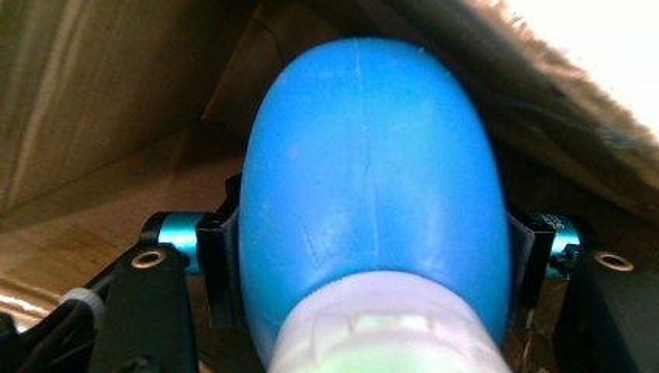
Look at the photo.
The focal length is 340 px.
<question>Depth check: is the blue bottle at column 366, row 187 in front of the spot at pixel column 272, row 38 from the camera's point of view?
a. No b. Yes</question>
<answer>b.</answer>
